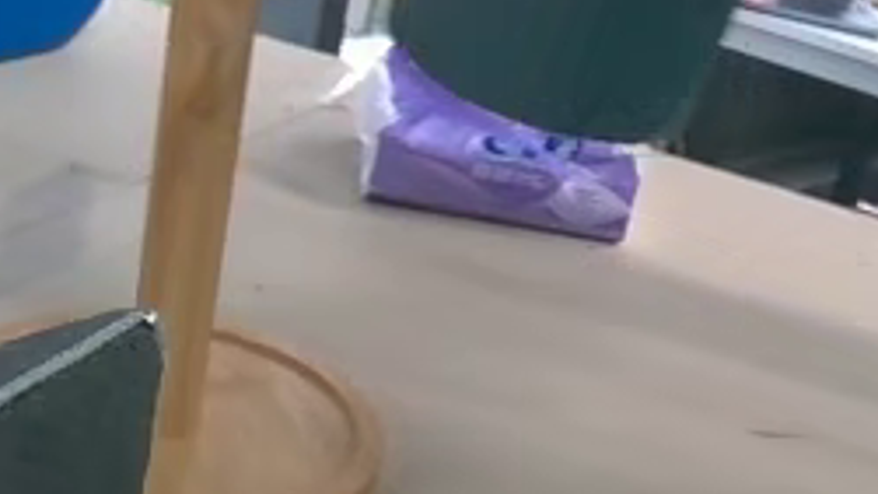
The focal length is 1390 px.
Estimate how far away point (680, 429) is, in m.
0.445
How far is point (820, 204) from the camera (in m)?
0.709
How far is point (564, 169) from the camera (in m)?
0.583
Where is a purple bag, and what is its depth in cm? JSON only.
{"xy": [498, 162], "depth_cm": 57.1}
